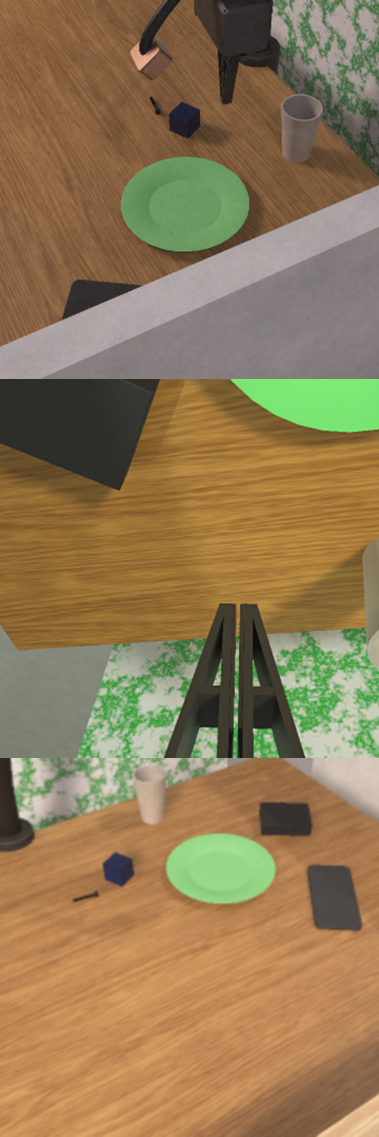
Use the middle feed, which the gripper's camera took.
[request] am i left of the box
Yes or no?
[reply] No
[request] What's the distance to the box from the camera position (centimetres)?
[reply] 31.8 cm
